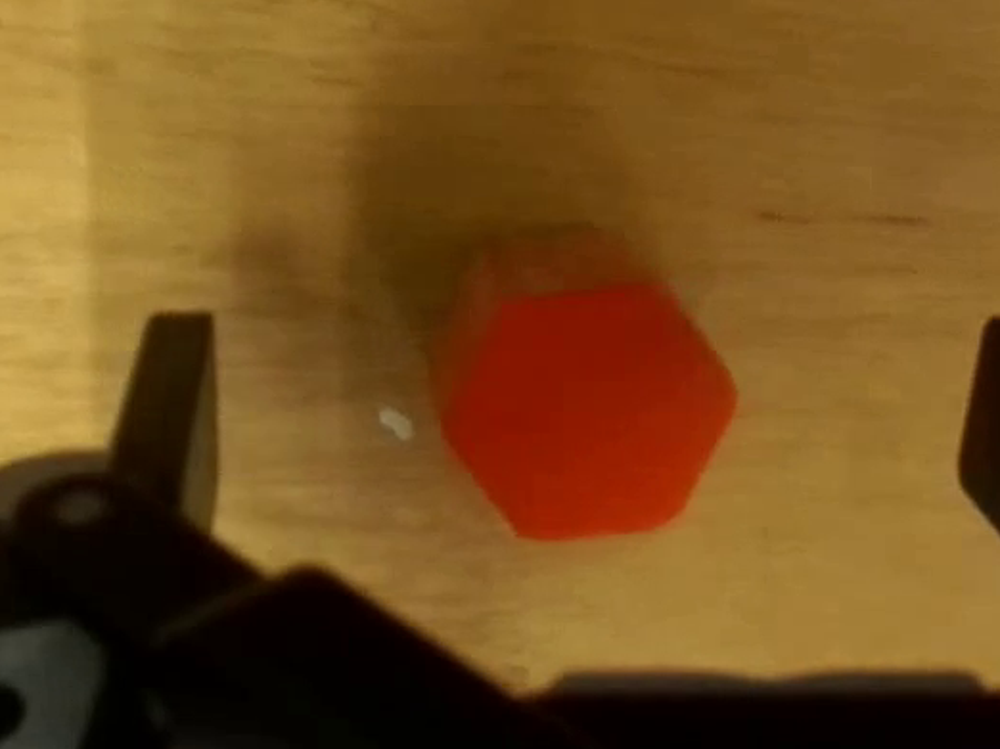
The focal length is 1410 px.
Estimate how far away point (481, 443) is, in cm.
18.5
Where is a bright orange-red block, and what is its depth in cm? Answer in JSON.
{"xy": [583, 380], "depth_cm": 18.3}
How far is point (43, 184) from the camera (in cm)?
20.6
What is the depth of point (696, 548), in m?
0.222
